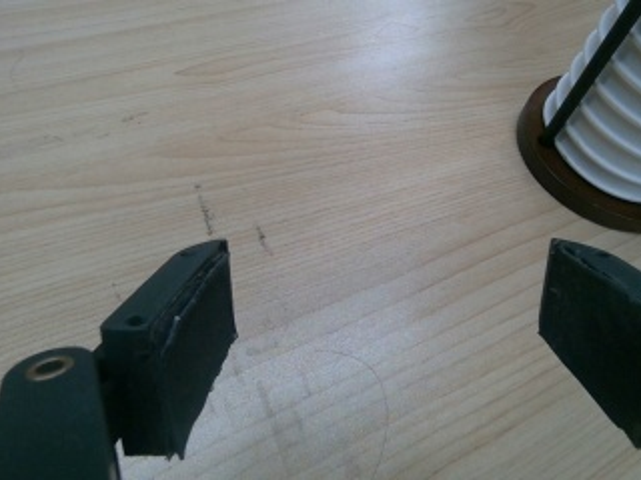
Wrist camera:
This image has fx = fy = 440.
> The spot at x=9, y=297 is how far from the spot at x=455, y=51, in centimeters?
27.5 cm
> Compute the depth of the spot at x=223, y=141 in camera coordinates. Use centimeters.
22.7 cm
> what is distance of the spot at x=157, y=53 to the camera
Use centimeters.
25.8 cm
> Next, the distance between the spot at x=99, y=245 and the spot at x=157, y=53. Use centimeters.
12.9 cm
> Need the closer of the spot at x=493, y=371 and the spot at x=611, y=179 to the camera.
The spot at x=493, y=371
